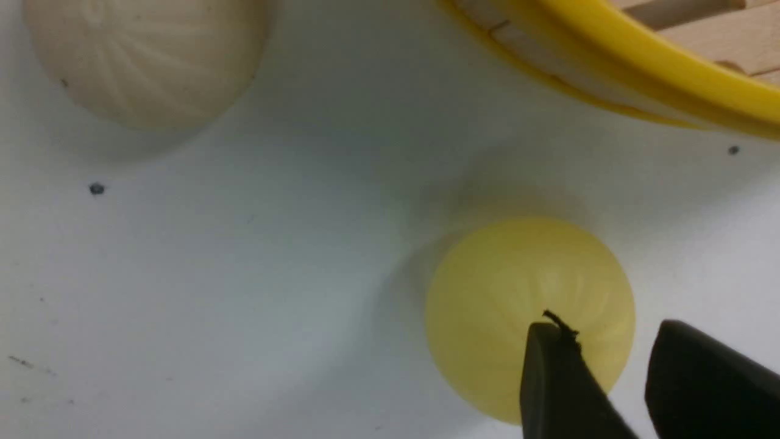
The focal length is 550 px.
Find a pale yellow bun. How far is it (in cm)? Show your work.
Position in the image: (505, 292)
Opposite edges: (430, 350), (627, 278)
Span in the image = sqrt((627 - 430)**2 + (350 - 278)**2) = 210 px
Actual span ~ 5.5 cm
Distance from the camera = focal length * actual span / span in the image = 550 * 5.5 / 210 = 14.4 cm
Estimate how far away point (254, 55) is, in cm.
13.2
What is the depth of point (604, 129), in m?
0.144
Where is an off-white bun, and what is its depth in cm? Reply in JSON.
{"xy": [146, 55], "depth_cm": 11.8}
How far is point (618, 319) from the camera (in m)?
0.134
